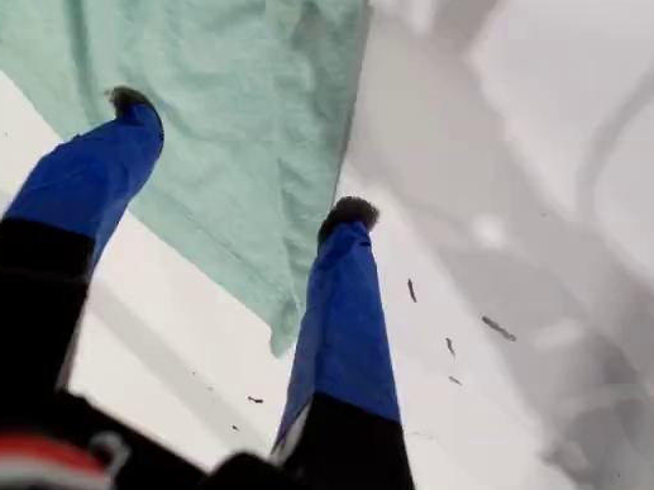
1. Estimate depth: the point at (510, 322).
roughly 0.256 m
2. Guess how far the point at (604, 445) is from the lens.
roughly 0.255 m
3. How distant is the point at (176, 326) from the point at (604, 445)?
roughly 0.245 m
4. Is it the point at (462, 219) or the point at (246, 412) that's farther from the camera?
the point at (246, 412)
